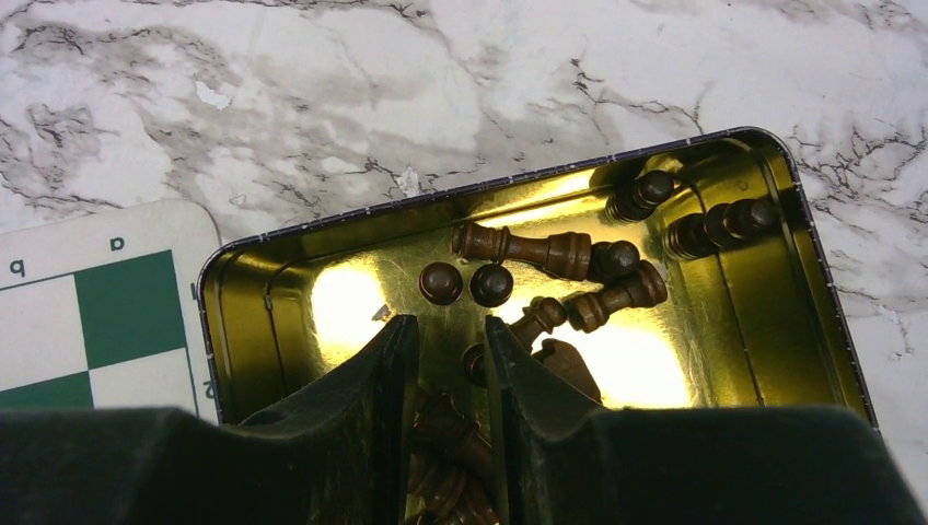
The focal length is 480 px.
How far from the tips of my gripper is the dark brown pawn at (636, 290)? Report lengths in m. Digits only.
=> 0.068
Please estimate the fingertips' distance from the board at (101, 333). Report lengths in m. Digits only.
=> 0.134
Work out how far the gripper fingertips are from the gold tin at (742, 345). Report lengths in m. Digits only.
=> 0.113
